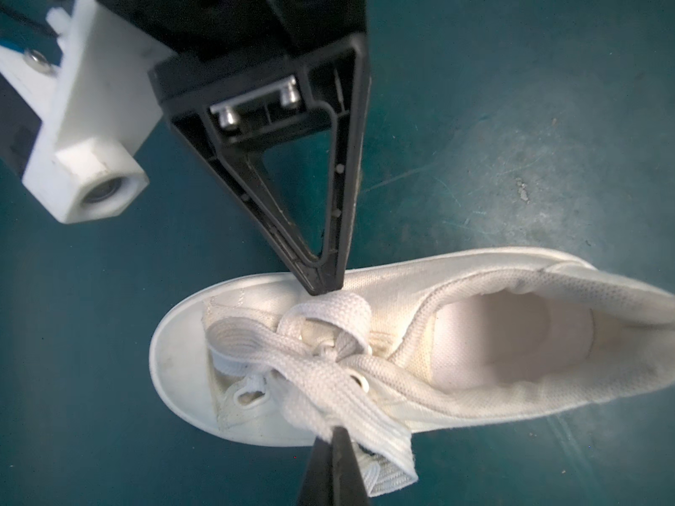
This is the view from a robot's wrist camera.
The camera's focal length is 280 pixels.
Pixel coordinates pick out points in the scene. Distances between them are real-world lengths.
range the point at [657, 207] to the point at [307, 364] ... 20.8 cm
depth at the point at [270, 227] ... 11.2 cm
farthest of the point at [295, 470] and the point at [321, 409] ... the point at [295, 470]
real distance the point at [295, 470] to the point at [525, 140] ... 24.8 cm
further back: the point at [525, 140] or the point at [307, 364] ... the point at [525, 140]
